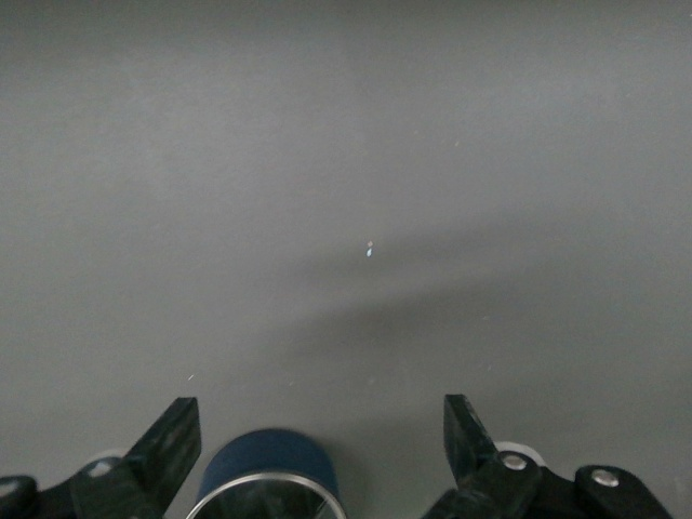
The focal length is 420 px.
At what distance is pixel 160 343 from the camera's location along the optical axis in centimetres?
44.5

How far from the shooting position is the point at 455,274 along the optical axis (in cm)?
47.9

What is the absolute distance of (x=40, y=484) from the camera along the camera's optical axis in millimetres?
455

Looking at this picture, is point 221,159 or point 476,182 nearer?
point 221,159

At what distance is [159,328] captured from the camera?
17.40 inches

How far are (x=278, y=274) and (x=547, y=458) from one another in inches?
16.97

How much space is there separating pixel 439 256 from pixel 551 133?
185mm

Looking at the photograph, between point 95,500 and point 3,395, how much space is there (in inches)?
18.24

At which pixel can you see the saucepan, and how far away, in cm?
[260,481], 41.4 cm

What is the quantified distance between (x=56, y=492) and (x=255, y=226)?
34.6 centimetres

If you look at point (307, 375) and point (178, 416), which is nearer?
point (178, 416)

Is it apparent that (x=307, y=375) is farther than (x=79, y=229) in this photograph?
Yes

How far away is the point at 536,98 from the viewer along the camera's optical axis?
45.2 cm

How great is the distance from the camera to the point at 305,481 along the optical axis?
16.66 inches

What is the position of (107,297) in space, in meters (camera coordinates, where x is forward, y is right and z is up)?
(0.428, -0.249, -0.035)

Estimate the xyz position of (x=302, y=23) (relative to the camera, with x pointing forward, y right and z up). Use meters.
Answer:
(0.404, -0.046, 0.233)

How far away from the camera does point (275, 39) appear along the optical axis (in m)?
0.403

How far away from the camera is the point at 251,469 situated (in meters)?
0.424
